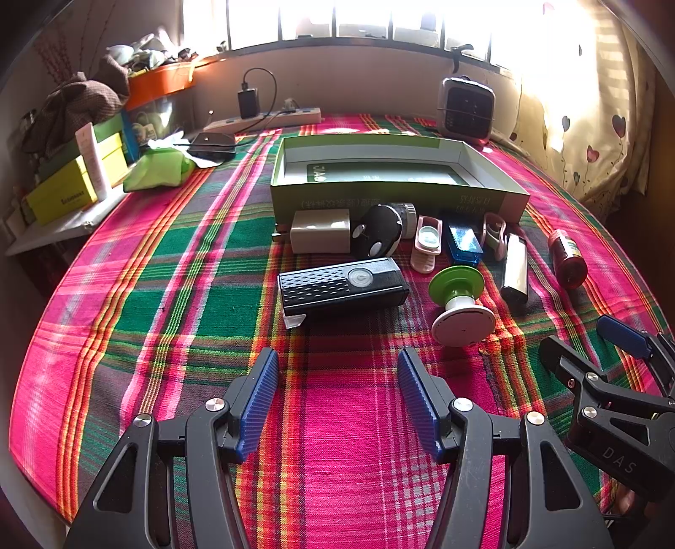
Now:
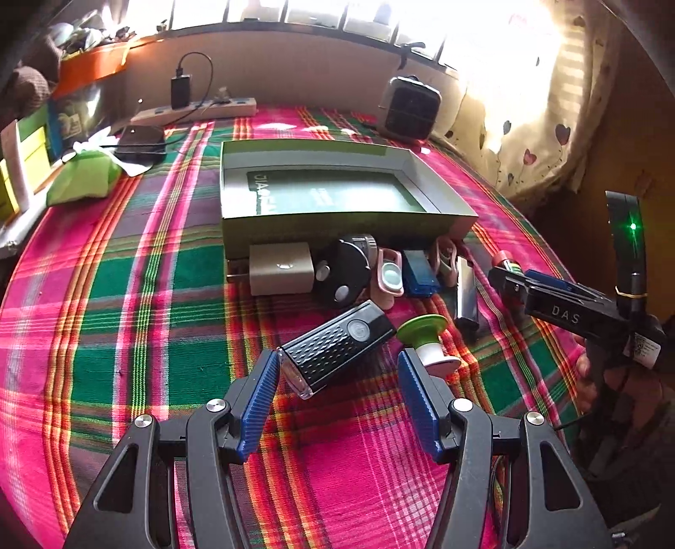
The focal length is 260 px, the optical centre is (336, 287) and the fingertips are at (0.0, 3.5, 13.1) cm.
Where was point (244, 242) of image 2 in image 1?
[291, 209]
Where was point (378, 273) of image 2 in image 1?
[416, 235]
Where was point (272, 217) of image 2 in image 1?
[316, 185]
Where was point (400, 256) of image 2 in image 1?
[441, 223]
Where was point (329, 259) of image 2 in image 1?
[367, 221]
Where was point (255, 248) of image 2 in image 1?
[299, 212]
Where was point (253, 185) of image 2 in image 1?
[311, 174]
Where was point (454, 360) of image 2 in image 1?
[488, 313]
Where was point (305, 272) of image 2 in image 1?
[341, 230]
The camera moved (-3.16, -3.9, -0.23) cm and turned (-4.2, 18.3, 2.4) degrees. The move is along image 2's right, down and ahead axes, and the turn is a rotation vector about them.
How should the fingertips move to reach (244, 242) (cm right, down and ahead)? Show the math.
In image 1: (291, 209)
Lens distortion: small
Corrected for the turn = (291, 209) rotated by (4.2, -18.3, -2.4) degrees = (190, 181)
Shift in y = 181 - 242 = -61 px
Pixels from centre = 181 - 287 = -106 px
Depth = (focal length * move down - pixels from centre * move ahead) / shift = (260 * (-3.9) - (-106) * (-0.23)) / (-61) = (-1014 - 24.38) / (-61) = -1038.38 / (-61) = 17.0 cm
Right of the camera: about -6.3 cm
Down from the camera: about -3.1 cm
From the fingertips = (right, down, depth) - fingertips = (-6.3, -3.1, 17.0) - (0.0, 3.5, 13.1) = (-6.3, -6.6, 3.9) cm
If I closed now, would that point be between the fingertips? no
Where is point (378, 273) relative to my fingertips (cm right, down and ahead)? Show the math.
In image 1: (416, 235)
Lens distortion: small
Corrected for the turn = (416, 235) rotated by (4.2, -18.3, -2.4) degrees = (329, 216)
Shift in y = 216 - 273 = -57 px
Pixels from centre = 216 - 287 = -71 px
Depth = (focal length * move down - pixels from centre * move ahead) / shift = (260 * (-3.9) - (-71) * (-0.23)) / (-57) = (-1014 - 16.33) / (-57) = -1030.33 / (-57) = 18.1 cm
Right of the camera = (x - centre x) * depth / focal length = (378 - 336) * 18.1 / 260 = 2.9 cm
Down from the camera = (y - centre y) * depth / focal length = (273 - 287) * 18.1 / 260 = -1.0 cm
From the fingertips = (right, down, depth) - fingertips = (2.9, -1.0, 18.1) - (0.0, 3.5, 13.1) = (2.9, -4.5, 5.0) cm
If I closed now, would that point be between the fingertips? no
